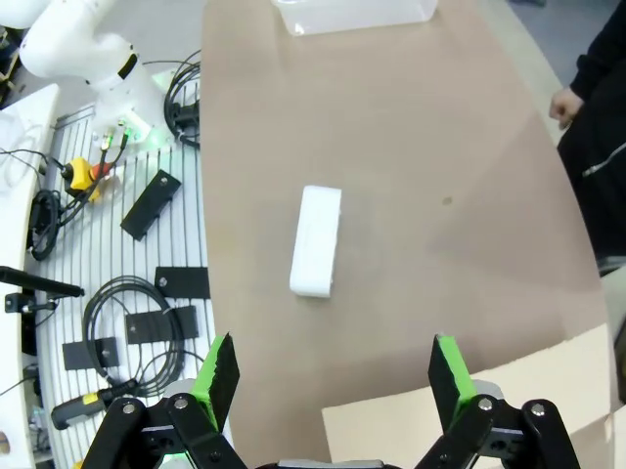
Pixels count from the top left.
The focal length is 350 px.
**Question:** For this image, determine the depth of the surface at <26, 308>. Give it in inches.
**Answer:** 23.3 inches

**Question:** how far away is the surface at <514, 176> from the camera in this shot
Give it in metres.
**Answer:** 0.491 metres

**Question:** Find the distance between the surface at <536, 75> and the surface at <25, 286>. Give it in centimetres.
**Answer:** 229.0 centimetres

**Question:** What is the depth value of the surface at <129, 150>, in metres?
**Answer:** 0.727 metres

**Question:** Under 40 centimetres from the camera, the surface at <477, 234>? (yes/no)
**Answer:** no

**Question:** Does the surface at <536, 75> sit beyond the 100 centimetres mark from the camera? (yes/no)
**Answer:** yes

